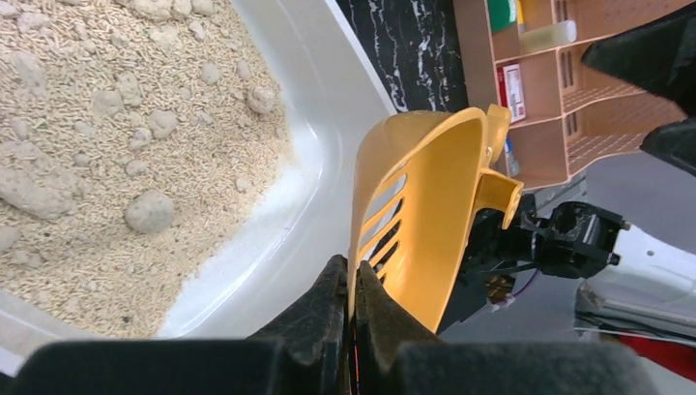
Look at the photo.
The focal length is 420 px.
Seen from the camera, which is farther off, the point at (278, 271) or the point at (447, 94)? point at (447, 94)
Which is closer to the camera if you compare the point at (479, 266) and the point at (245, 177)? point at (245, 177)
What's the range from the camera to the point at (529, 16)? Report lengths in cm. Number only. 49.9
